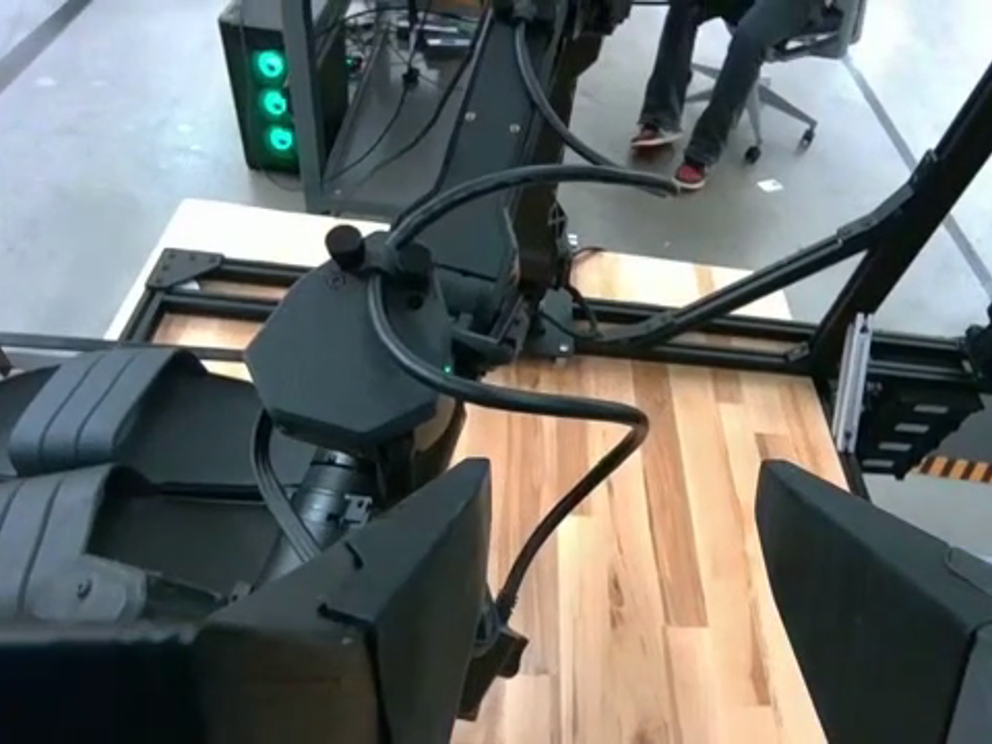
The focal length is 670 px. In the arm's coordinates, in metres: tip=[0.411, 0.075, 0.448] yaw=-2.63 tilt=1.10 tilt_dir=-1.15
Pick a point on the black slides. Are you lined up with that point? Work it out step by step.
Black slides: at (98, 414)
Going straight down, the gripper lands: below the image
Error right in the image ≈ -0.248 m
Error up in the image ≈ 0.181 m
Image right, in the arm's axes = (cos(yaw), sin(yaw)) = (cos(-2.63), sin(-2.63)) = (-0.872, -0.490)
Image up, in the arm's axes = (-sin(yaw), cos(yaw)) = (0.490, -0.872)
Move = error right × image right + error up × image up = -0.248 × (-0.872, -0.490) + 0.181 × (0.490, -0.872) = (0.305, -0.036) m
New position = tip + move = (0.411, 0.075) + (0.305, -0.036) = (0.716, 0.039) m
Distance to move = √(0.305² + (-0.036)²) = 0.307 m
Lined up (within 0.02 m)? 0.307 ≥ 0.02, so no
